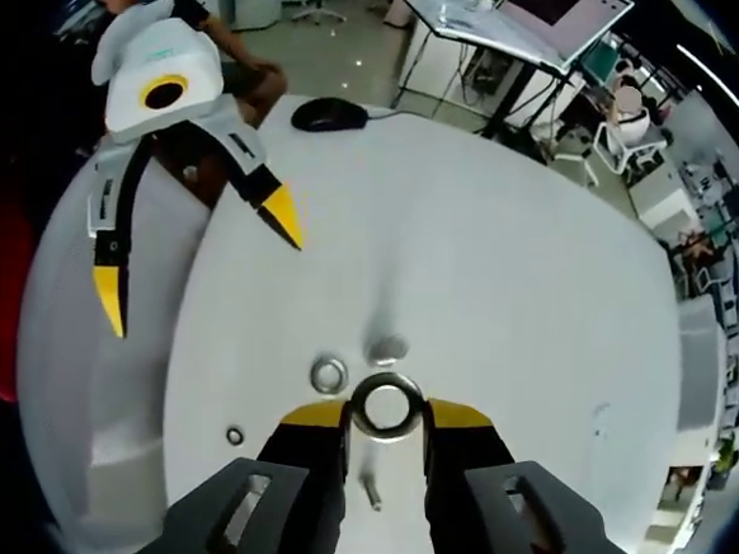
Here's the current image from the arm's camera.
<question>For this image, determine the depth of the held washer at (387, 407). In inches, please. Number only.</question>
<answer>9.4</answer>
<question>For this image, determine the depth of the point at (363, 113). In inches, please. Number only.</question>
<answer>13.7</answer>
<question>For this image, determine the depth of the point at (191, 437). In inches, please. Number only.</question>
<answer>7.6</answer>
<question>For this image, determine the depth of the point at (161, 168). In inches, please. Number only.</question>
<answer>7.9</answer>
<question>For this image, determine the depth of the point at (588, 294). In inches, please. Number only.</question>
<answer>12.9</answer>
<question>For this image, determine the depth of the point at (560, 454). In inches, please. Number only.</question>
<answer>9.3</answer>
